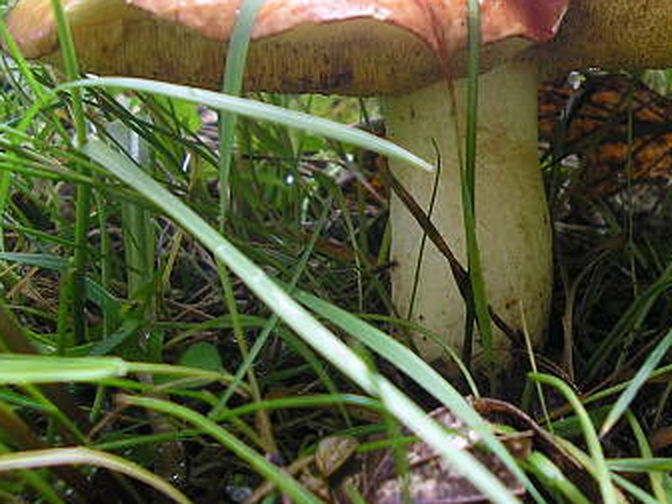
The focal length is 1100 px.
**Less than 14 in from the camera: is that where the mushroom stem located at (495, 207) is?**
Yes.

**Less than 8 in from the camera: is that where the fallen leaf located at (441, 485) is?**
Yes.

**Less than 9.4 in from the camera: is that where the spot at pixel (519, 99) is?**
Yes.

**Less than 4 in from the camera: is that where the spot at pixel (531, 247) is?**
No.

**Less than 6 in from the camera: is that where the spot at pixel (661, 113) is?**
No.

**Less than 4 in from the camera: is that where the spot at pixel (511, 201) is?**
No.

